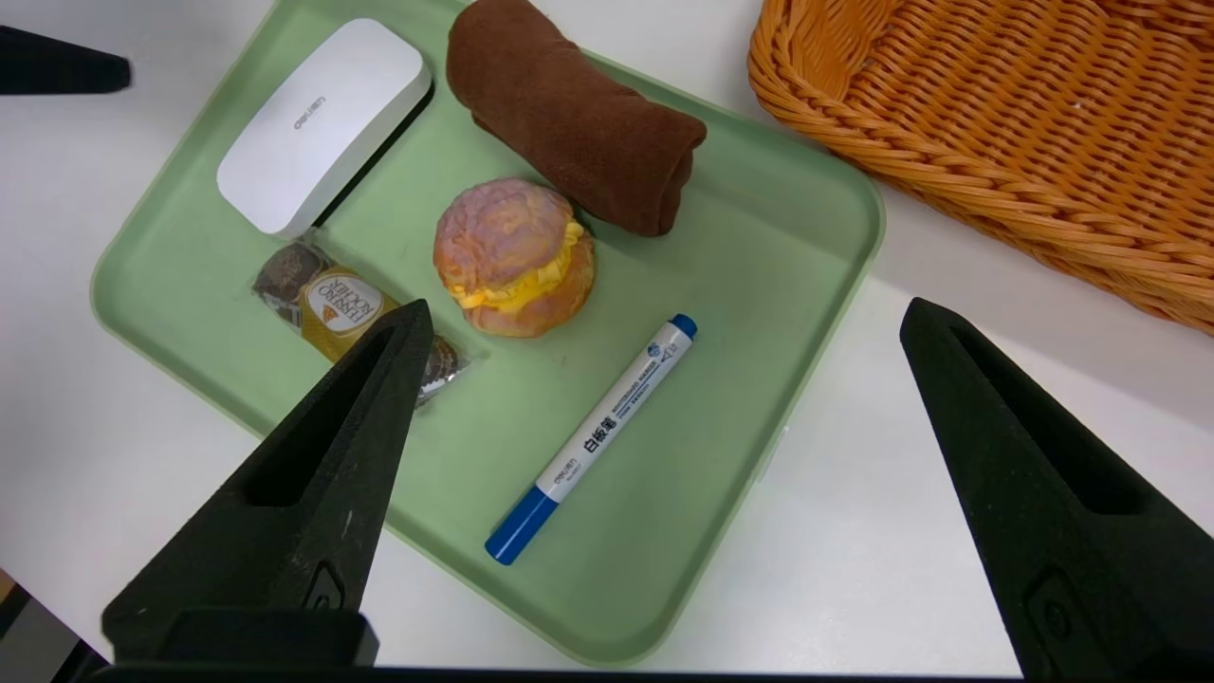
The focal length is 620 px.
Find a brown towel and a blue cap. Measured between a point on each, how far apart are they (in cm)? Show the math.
Brown towel: at (609, 143), depth ≈ 26.9 cm
Blue cap: at (524, 520), depth ≈ 28.7 cm
Offset across the image ≈ 17.4 cm
Depth offset = 28.7 - 26.9 = 1.8 cm
Distance = √(offset across the image² + depth offset²) = √(17.4² + 1.8²) = 17.5 cm
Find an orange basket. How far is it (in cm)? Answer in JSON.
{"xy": [1021, 107], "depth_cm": 29.5}
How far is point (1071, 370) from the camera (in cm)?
28.3
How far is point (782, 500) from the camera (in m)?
0.288
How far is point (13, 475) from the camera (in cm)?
35.0
